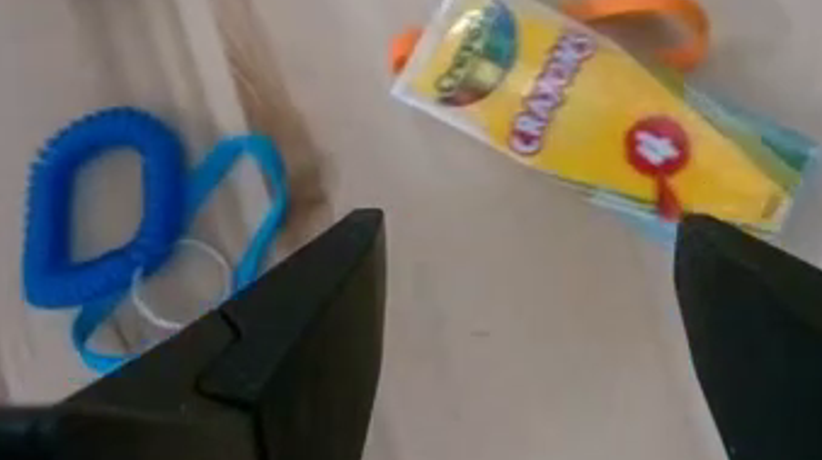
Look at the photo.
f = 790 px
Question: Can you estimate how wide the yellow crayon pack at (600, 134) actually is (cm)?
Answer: I'd say 3.4 cm.

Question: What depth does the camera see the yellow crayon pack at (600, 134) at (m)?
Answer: About 0.186 m from the camera.

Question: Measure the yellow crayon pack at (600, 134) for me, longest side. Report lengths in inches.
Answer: That's around 3.8 in.

